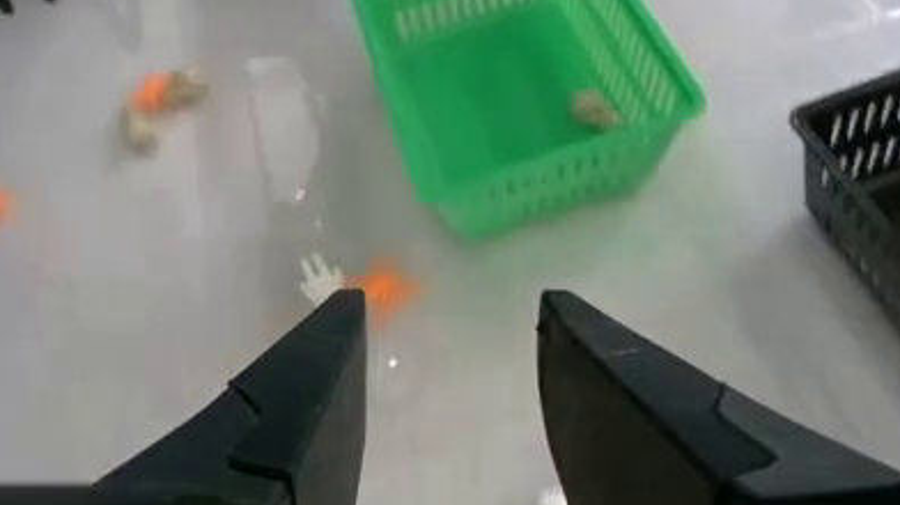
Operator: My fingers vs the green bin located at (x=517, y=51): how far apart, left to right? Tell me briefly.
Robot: Estimate: 0.051 metres right.
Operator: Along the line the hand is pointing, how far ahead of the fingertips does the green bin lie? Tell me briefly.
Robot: 0.289 metres more.
